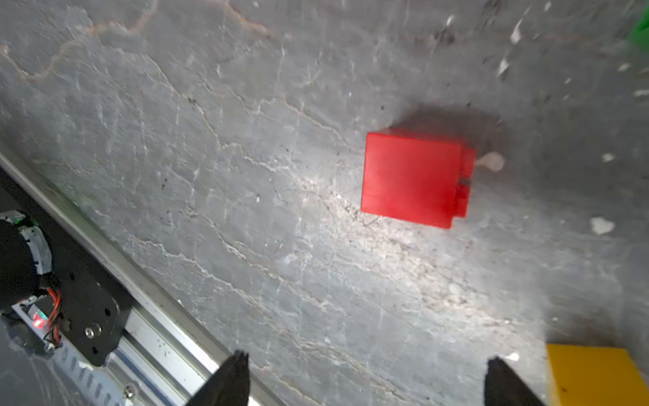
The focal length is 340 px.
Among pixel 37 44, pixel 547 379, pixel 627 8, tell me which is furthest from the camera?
pixel 37 44

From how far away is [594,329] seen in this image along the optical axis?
14.2cm

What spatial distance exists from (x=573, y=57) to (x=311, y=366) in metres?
0.21

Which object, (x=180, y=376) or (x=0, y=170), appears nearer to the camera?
(x=180, y=376)

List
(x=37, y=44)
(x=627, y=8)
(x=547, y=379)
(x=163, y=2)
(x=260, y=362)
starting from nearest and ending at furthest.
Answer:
(x=627, y=8) < (x=547, y=379) < (x=163, y=2) < (x=260, y=362) < (x=37, y=44)

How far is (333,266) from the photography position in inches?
7.73

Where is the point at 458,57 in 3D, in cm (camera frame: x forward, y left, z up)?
(14.2, -6.0, 6.0)

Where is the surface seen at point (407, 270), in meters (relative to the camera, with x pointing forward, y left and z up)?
(0.176, -0.044, -0.032)

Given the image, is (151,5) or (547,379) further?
(151,5)

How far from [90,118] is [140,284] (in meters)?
0.11

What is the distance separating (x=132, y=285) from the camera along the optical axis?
0.910 feet

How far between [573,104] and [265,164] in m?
0.16

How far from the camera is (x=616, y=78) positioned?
118mm

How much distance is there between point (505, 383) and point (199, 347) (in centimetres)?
22.9

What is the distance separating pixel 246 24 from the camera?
186mm

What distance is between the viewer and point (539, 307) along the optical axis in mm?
151

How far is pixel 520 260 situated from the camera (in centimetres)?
15.0

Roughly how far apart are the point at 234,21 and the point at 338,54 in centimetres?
6.4

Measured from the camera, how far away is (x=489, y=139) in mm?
144

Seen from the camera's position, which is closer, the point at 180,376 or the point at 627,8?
the point at 627,8

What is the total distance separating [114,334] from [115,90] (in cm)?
16.8

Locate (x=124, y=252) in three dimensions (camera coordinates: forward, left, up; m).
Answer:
(0.277, 0.144, -0.032)

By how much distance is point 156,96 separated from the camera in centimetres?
22.6
